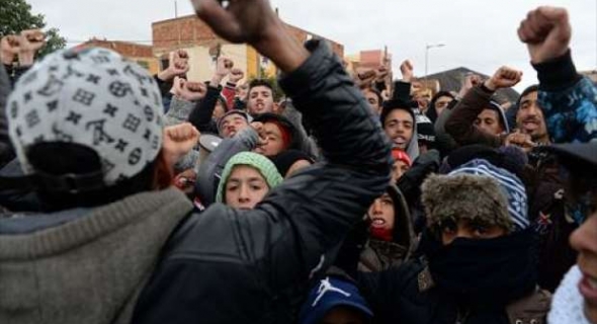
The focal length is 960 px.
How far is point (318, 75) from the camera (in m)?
1.434
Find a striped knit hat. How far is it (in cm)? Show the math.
Pixel: (477, 195)
Edges: (422, 190), (526, 200)
Span in the image = √((526 - 422)² + (200 - 190)²) = 104 px
Actual span ≈ 22.8 cm
Distance = focal length × actual span / span in the image = 960 × 22.8 / 104 = 210.5 cm
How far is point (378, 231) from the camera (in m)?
2.438
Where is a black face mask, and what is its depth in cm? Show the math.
Pixel: (484, 267)
Edges: (429, 265), (536, 269)
Span in the image = √((536 - 429)² + (269 - 265)²) = 107 px
Actual span ≈ 22.0 cm
Distance = focal length × actual span / span in the image = 960 × 22.0 / 107 = 197.4 cm
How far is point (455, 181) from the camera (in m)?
2.120
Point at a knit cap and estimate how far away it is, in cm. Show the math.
Pixel: (90, 109)
Edges: (11, 93), (161, 126)
Span in the image = √((161 - 11)² + (126 - 93)²) = 154 px
Actual span ≈ 22.2 cm
Distance = focal length × actual span / span in the image = 960 × 22.2 / 154 = 138.4 cm
